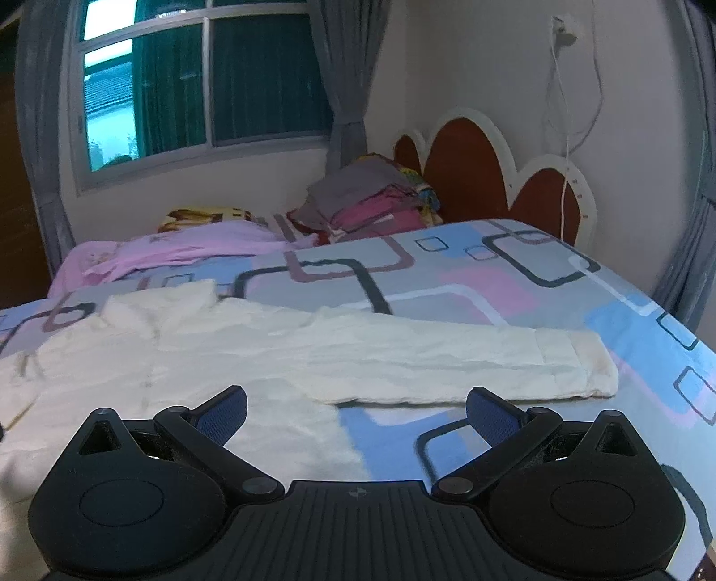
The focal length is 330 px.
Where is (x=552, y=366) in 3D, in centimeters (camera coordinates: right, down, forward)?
(24.9, 7.3, 37.5)

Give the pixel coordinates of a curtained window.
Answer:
[202, 90]

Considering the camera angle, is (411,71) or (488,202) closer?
(488,202)

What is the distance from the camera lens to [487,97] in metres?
1.194

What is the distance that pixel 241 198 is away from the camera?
1.789 meters

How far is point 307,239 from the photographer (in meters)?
1.060

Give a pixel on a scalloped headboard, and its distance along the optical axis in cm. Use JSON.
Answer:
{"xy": [492, 166], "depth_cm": 121.7}

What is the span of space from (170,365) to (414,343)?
31.8 centimetres

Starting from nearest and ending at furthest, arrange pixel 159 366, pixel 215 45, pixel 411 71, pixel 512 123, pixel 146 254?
pixel 159 366 < pixel 146 254 < pixel 512 123 < pixel 215 45 < pixel 411 71

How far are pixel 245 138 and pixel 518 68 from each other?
1487 mm

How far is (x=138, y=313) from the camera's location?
0.447 meters

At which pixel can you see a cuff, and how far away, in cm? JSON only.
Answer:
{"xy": [591, 364], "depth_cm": 36.6}

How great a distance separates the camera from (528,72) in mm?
946

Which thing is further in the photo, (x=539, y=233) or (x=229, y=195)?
(x=229, y=195)

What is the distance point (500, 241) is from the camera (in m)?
0.758

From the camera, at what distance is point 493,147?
1.187m

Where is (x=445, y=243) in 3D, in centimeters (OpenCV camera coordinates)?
(20.0, -15.4, 75.1)

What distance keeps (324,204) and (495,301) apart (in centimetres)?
121.9

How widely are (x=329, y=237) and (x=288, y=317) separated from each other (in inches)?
41.22

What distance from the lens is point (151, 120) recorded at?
1413 millimetres

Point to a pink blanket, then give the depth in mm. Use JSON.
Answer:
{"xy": [179, 250], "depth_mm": 772}
